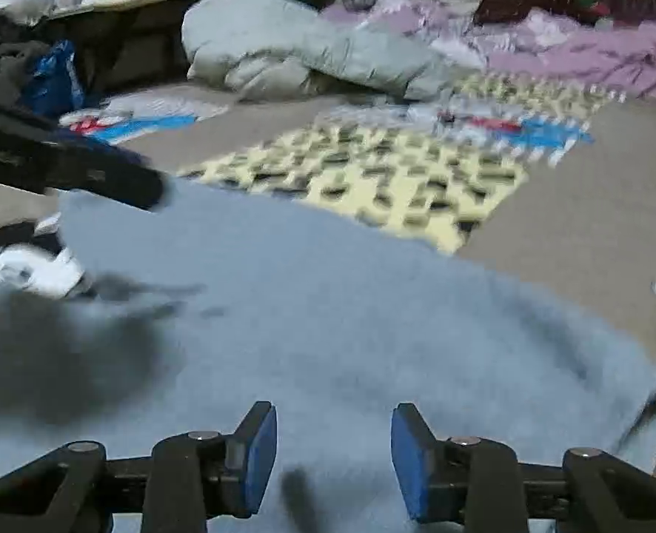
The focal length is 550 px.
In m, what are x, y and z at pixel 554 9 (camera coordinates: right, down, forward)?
(0.647, -0.745, 1.369)

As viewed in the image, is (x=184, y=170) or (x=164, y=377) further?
(x=184, y=170)

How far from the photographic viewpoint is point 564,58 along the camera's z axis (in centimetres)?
112.8

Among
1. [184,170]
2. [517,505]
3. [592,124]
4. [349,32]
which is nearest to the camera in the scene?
[517,505]

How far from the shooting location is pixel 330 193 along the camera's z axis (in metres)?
0.477

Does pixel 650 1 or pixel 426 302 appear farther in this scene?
pixel 650 1

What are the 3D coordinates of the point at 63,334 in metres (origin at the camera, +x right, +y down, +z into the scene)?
(-0.145, 0.036, 0.276)

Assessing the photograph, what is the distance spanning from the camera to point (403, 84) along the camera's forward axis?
35.27 inches

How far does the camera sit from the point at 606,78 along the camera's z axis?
107.3cm

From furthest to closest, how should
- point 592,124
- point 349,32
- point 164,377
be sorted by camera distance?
point 349,32
point 592,124
point 164,377

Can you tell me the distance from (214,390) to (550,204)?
13.93 inches

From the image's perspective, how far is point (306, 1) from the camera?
186.1cm

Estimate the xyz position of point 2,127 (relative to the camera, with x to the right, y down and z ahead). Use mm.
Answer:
(-114, -49, 165)

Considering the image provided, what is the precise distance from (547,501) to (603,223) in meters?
0.406

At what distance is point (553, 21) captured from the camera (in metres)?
1.215

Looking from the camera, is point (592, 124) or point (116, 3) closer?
point (592, 124)

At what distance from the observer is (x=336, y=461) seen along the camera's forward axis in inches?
7.95

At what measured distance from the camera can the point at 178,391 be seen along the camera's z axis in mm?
241

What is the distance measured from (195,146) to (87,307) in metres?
0.383

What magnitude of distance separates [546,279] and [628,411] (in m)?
0.163

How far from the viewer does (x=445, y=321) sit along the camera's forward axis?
0.277 meters

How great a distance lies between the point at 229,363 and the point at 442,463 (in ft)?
0.583

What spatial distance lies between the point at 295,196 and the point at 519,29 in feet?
3.390
